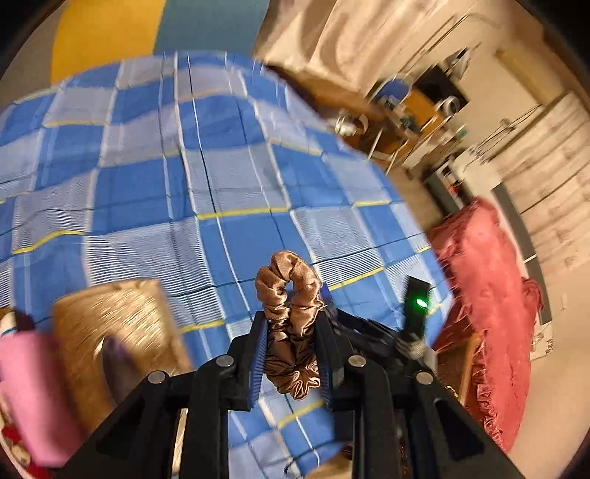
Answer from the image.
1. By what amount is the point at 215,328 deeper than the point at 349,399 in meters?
approximately 0.203 m
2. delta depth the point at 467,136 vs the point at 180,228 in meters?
approximately 1.480 m
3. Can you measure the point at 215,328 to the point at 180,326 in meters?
approximately 0.045 m
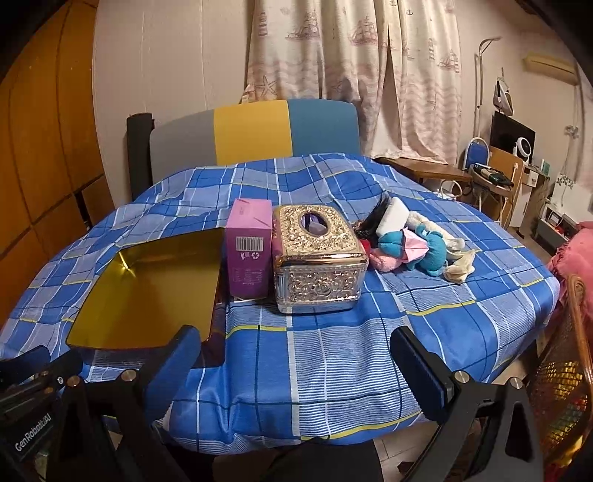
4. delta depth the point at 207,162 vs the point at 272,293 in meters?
approximately 0.661 m
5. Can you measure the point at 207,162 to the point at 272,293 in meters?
approximately 0.942 m
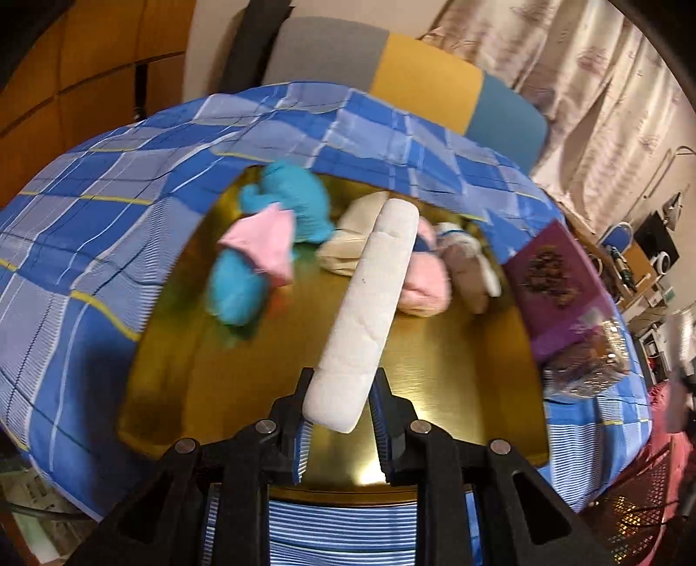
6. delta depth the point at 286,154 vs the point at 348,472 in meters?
approximately 0.228 m
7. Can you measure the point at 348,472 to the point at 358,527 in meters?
approximately 0.039 m
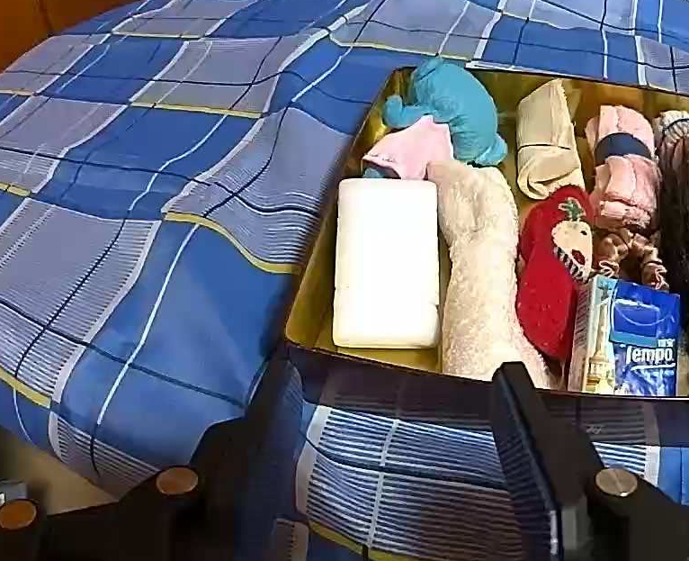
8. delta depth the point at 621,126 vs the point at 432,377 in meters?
approximately 0.119 m
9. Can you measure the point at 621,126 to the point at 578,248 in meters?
approximately 0.142 m
